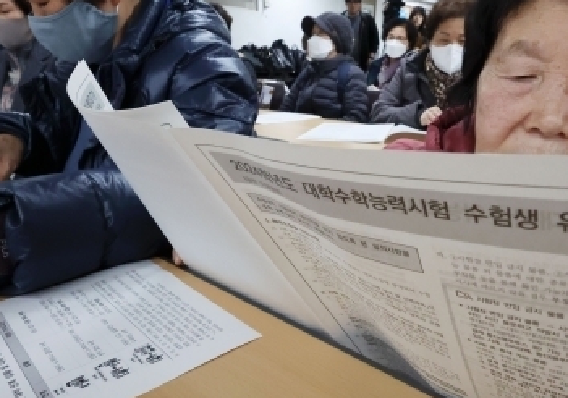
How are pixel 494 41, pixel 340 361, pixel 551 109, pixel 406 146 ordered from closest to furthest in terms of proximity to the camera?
pixel 340 361
pixel 551 109
pixel 494 41
pixel 406 146

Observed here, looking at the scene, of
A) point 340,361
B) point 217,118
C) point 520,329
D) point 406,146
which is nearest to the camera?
point 520,329

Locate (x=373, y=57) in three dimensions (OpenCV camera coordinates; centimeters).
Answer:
(134, -211, 684)

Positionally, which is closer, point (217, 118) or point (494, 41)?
point (494, 41)

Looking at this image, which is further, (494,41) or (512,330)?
(494,41)

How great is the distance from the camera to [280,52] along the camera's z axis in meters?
6.75

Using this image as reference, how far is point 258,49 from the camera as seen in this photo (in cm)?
683

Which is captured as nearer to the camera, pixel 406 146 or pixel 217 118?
pixel 217 118

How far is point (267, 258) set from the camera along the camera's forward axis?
1.36ft

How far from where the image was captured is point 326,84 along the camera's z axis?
109 inches

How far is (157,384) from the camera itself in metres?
0.38

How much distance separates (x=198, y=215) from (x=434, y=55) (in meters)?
1.95

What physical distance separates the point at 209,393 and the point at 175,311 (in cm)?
13

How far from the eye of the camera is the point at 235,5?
24.7ft

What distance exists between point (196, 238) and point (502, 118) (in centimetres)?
38

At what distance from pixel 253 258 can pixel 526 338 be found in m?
0.24

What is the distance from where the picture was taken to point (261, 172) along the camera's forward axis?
1.08ft

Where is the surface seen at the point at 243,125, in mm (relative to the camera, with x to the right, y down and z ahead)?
(-62, -119, 756)

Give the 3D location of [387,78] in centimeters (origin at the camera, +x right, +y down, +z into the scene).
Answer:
(64, -74, 279)

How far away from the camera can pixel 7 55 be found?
5.98 ft

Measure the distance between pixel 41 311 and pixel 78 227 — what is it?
96 mm

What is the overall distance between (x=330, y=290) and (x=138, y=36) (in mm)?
663

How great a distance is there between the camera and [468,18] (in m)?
0.69
